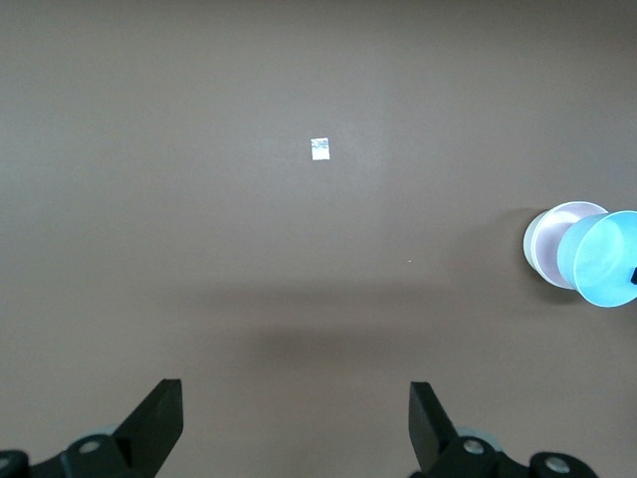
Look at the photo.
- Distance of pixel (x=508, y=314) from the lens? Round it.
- Pixel (x=508, y=314) sits about 0.57 meters away.
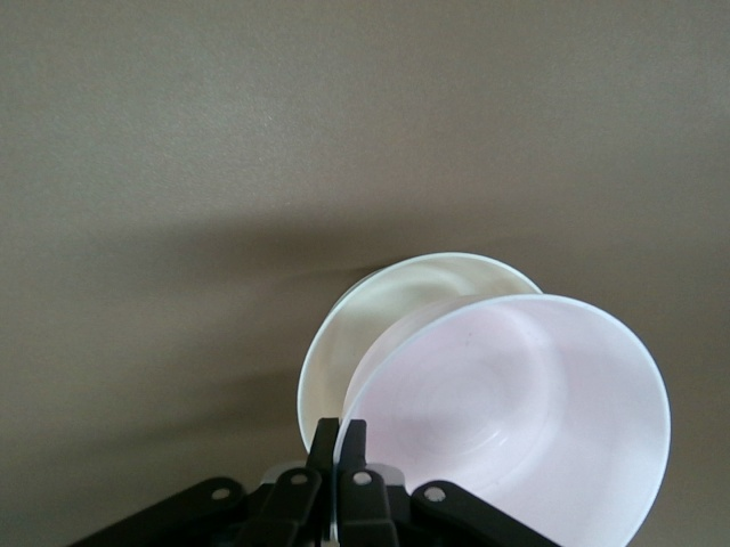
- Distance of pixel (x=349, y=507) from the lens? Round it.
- Pixel (x=349, y=507) sits about 0.10 meters away.
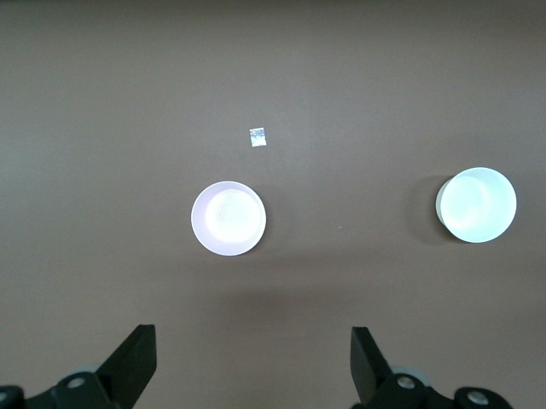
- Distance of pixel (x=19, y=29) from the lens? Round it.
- Pixel (x=19, y=29) sits about 0.56 meters away.
